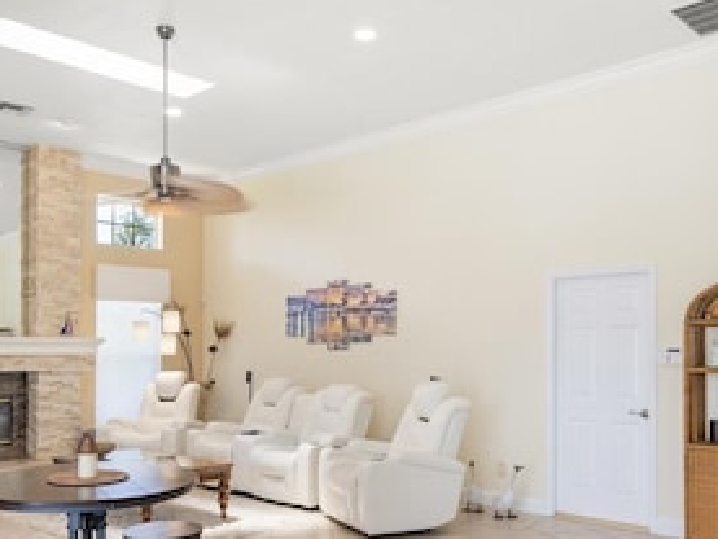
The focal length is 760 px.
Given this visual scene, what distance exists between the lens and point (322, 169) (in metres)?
8.26

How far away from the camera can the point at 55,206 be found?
800 cm

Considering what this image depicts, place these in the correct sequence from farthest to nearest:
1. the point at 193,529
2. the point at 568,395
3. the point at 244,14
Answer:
1. the point at 568,395
2. the point at 244,14
3. the point at 193,529

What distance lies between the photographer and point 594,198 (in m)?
6.14

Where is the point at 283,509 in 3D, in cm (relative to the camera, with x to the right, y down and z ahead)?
(-65, 204, 631)

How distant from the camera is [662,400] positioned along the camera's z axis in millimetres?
5620

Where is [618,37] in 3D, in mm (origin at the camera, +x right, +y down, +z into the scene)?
(1738, -1552, 5486)

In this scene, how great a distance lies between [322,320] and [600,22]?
4042 millimetres

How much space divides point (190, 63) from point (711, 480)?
4622 millimetres

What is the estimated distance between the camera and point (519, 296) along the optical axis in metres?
6.48

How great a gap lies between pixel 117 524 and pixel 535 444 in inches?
134

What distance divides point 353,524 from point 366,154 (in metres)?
3.84

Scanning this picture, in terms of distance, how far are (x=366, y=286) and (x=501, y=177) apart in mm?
1759

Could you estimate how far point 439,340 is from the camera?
7.01m

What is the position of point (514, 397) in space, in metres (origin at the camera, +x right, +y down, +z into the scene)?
(1.28, 1.09, 6.42)

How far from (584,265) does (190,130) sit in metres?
3.92

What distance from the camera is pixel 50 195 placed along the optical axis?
7.96 metres

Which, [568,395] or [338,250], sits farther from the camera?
[338,250]

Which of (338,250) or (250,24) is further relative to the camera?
(338,250)

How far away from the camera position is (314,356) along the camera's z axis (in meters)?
8.10

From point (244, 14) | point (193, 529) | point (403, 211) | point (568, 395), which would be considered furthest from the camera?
point (403, 211)

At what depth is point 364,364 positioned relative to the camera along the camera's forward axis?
7624 mm

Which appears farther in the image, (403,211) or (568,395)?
(403,211)
